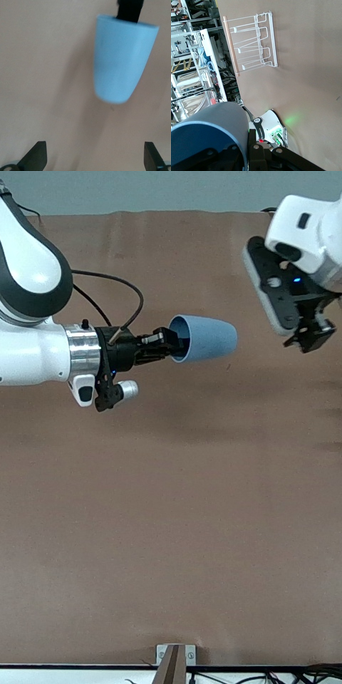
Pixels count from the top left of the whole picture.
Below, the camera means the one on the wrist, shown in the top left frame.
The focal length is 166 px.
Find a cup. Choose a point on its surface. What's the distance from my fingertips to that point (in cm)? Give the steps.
Where the fingertips would meet: at (95, 151), depth ≈ 16.4 cm
Cup: at (122, 57), depth ≈ 19.3 cm
Forward = object depth - fingertip depth = 19.3 - 16.4 = 2.9 cm
Right of the fingertips ≈ 3.0 cm
Down from the fingertips ≈ -10.0 cm
Distance = √(forward² + right² + down²) = √(2.9² + 3.0² + (-10.0)²) = 10.8 cm
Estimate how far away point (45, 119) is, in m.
0.532
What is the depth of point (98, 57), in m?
0.212
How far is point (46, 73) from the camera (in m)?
0.529
